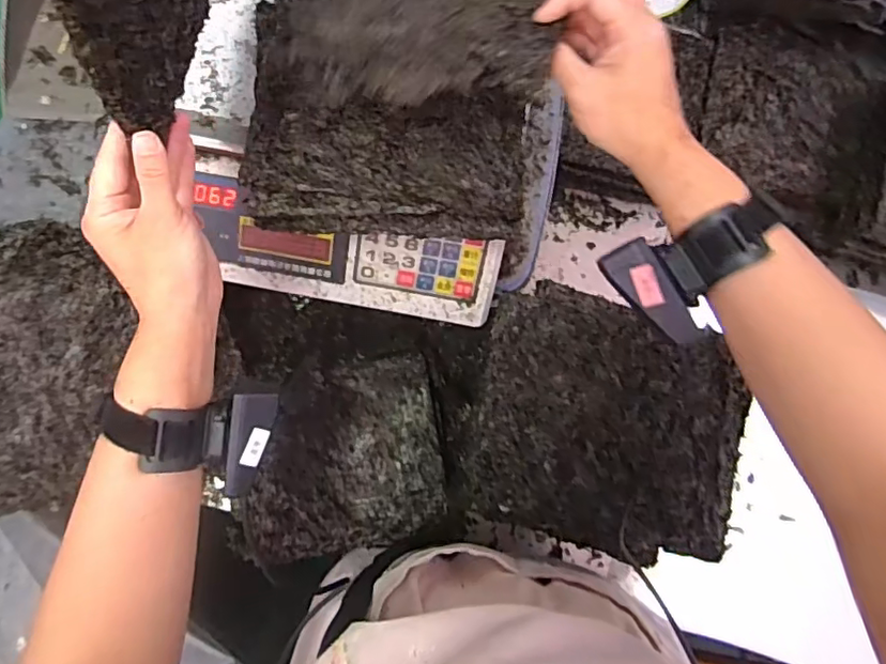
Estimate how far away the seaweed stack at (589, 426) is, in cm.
49.4
